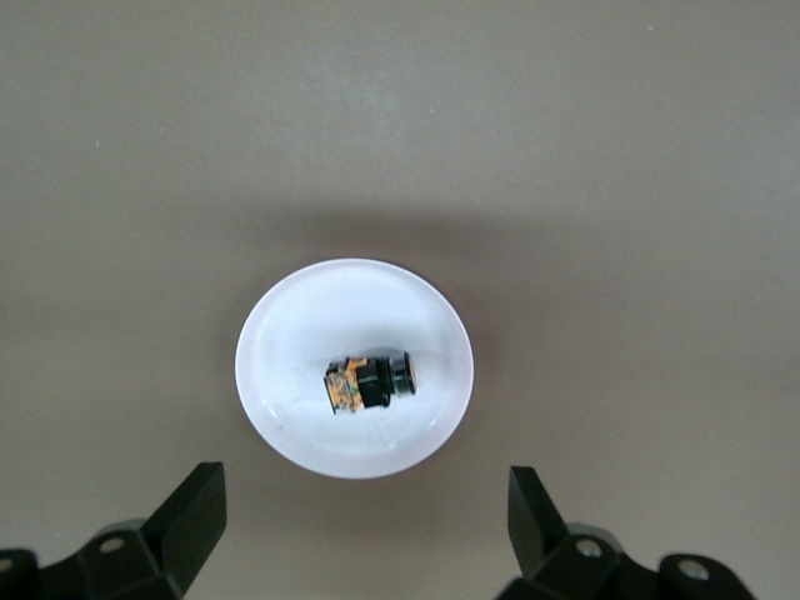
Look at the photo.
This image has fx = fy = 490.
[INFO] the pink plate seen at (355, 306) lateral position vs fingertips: left by 2.4 cm
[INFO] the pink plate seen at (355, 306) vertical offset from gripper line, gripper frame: up by 3.1 cm
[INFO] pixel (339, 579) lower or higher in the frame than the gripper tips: lower
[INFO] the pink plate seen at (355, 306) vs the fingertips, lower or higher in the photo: higher
